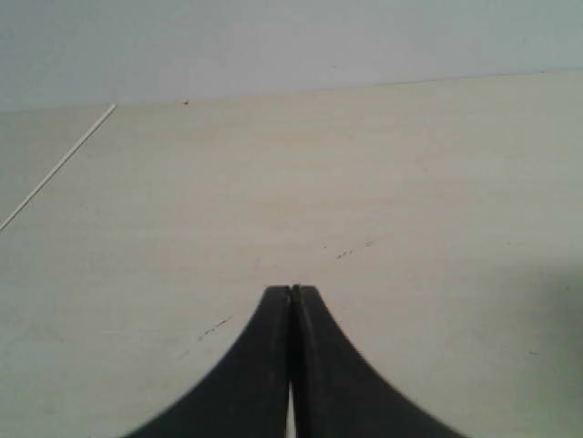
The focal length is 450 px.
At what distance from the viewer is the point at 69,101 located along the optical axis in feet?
2.302

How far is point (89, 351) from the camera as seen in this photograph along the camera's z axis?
0.330 meters

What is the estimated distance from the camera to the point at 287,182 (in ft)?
1.571

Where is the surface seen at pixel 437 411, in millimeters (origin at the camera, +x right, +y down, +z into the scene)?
(86, 124, 264)

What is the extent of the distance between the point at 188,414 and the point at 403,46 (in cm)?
63.1

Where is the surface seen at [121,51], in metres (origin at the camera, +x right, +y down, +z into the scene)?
(-0.240, -0.210, 0.645)

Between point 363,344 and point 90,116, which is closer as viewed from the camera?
point 363,344

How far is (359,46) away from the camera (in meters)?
0.623

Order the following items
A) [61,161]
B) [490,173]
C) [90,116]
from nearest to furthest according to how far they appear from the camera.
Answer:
[490,173], [61,161], [90,116]

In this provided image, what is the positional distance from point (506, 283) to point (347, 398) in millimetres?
308

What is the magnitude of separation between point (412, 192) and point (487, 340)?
173mm

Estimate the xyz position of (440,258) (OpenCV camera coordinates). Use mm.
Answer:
(121, 48, 362)

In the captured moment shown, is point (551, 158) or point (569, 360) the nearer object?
point (569, 360)

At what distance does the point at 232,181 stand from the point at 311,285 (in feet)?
0.600

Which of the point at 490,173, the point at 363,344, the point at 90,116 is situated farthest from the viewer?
the point at 90,116

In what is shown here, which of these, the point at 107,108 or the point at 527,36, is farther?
the point at 107,108

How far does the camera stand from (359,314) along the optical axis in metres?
0.326

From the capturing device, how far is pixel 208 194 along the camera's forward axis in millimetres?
476

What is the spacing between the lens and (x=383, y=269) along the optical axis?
35.9 cm

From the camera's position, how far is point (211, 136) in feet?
1.928

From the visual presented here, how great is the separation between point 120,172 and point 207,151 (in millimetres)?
105

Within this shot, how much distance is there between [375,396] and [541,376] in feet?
0.849

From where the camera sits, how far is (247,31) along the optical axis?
2.027ft
